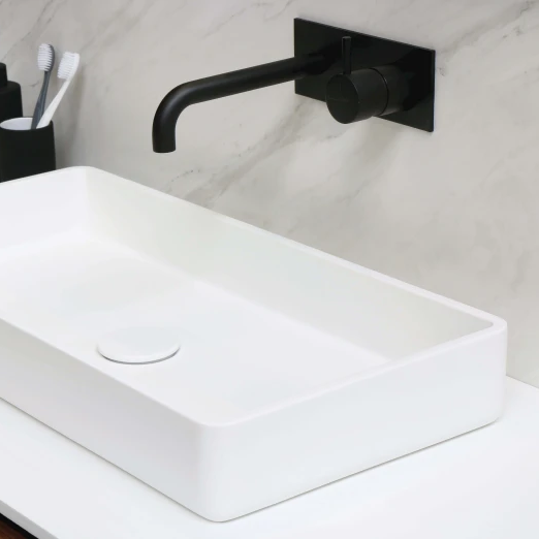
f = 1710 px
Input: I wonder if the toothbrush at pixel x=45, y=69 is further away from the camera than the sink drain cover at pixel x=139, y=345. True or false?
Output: true
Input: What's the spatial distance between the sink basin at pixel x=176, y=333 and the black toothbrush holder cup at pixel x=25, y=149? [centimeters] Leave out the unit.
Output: 35.2
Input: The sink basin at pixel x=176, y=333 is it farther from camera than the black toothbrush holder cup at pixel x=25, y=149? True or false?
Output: false
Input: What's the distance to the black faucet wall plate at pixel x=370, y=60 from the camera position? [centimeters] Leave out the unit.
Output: 158.0
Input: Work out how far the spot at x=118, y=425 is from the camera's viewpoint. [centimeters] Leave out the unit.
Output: 140.8
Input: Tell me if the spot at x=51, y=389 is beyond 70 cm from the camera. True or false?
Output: true
